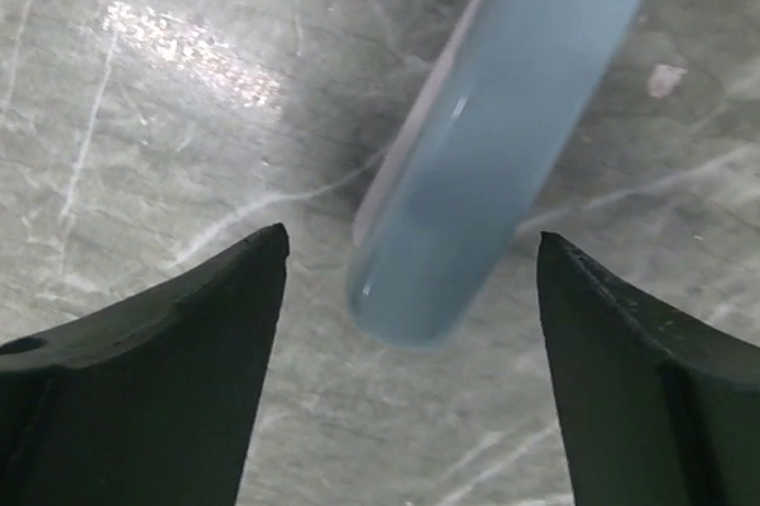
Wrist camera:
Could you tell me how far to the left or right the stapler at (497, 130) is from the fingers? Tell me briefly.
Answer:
Maybe 19 millimeters right.
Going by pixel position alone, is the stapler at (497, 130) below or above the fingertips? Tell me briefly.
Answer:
The stapler at (497, 130) appears above the fingertips in the photo.
